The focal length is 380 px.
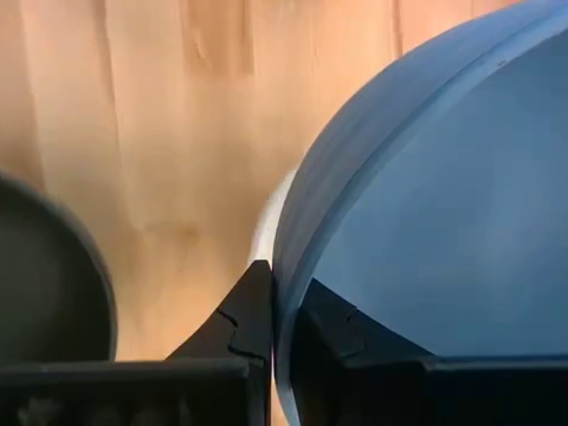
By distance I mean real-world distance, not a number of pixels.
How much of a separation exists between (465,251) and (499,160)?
0.031 m

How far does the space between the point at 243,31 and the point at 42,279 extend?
0.190m

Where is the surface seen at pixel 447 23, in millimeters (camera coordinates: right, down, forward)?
(113, -132, 277)

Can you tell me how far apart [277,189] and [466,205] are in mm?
146

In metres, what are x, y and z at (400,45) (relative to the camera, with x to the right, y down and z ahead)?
(0.079, -0.114, 0.270)

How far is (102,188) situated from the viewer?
0.225 meters

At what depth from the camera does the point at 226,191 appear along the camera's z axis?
248mm

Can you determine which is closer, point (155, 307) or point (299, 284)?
point (299, 284)

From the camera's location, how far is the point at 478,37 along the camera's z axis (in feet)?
0.242

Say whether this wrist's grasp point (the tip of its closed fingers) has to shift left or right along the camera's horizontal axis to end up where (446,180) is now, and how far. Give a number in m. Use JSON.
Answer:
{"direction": "right", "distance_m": 0.048}

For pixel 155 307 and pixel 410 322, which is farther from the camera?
pixel 155 307

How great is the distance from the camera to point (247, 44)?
0.793ft

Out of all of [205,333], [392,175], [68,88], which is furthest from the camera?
[68,88]

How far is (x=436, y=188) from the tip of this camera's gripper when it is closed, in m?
0.052

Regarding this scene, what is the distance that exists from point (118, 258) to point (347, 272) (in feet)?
0.548

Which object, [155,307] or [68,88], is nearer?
[68,88]

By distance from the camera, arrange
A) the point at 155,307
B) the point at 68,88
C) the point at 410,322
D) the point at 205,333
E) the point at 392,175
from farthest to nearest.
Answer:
the point at 155,307
the point at 68,88
the point at 410,322
the point at 392,175
the point at 205,333

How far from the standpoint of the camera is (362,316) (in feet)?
0.247

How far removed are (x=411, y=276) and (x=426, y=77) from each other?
0.074m

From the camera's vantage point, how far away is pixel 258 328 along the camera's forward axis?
2.65 inches

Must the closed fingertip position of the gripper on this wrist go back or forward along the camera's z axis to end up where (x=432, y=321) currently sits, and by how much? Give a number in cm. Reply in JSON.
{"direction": "forward", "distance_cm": 2.7}

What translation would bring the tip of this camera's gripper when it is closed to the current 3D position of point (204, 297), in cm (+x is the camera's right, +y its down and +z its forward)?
(-5.3, 3.8, 14.3)

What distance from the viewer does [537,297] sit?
139 millimetres

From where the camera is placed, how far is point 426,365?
4.1cm

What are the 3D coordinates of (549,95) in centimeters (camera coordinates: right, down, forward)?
(7.1, -3.2, 10.9)

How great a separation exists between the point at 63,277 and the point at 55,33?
0.141 m

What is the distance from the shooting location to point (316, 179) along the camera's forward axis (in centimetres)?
8.9
